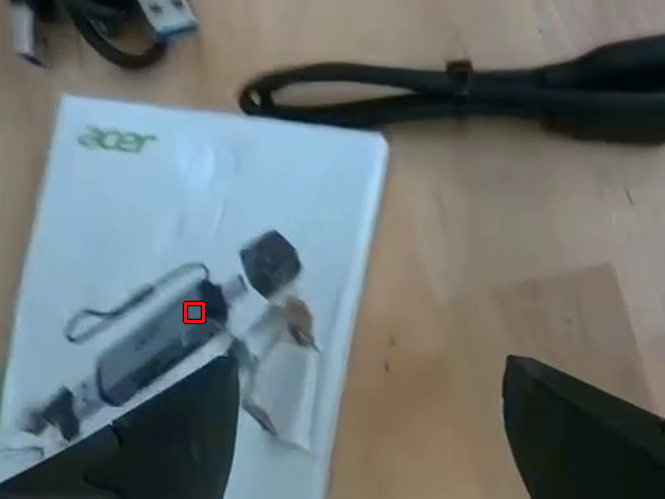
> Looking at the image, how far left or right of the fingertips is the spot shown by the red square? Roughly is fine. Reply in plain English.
Measured left/right from the fingertips, the spot shown by the red square sits 4 centimetres to the left.
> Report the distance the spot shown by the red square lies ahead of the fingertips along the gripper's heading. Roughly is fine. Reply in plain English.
Ignoring sideways offset, the spot shown by the red square is ahead of the fingertips along the gripper's axis by 2 centimetres.
